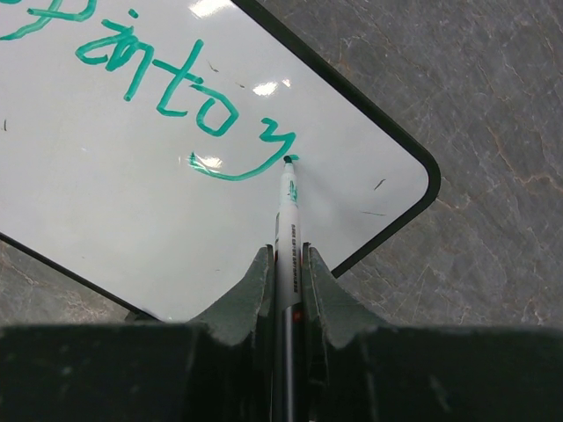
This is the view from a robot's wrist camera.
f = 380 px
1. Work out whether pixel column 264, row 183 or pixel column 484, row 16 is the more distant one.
pixel column 484, row 16
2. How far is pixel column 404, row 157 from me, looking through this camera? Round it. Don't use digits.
seventeen centimetres
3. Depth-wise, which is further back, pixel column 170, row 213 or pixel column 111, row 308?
pixel column 111, row 308
